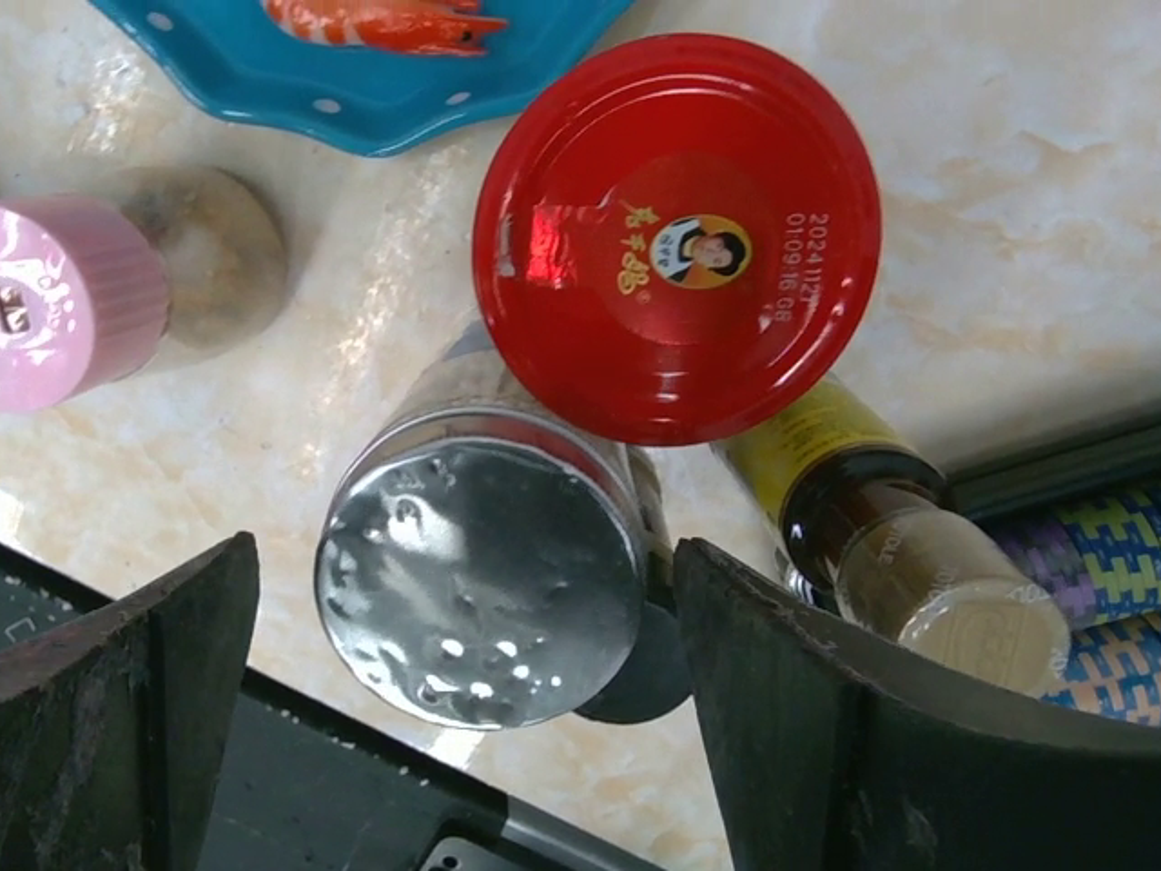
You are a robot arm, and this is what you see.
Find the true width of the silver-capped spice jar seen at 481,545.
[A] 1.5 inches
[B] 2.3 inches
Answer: [B] 2.3 inches
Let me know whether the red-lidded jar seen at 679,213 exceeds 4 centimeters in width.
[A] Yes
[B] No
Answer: [A] Yes
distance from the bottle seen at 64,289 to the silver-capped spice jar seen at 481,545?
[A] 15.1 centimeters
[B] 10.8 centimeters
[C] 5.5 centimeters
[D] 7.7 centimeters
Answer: [B] 10.8 centimeters
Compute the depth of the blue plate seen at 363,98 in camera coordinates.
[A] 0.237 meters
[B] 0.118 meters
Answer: [A] 0.237 meters
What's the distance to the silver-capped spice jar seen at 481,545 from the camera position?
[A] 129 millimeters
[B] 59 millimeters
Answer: [A] 129 millimeters
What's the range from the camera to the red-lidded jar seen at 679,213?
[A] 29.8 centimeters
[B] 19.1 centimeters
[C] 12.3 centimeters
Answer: [C] 12.3 centimeters
